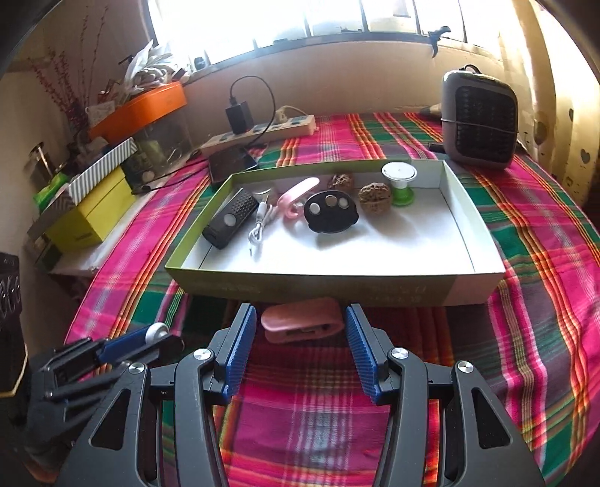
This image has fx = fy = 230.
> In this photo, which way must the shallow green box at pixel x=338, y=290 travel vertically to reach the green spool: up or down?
up
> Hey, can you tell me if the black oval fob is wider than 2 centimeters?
yes
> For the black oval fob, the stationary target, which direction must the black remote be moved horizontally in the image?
right
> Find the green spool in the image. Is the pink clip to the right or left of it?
left
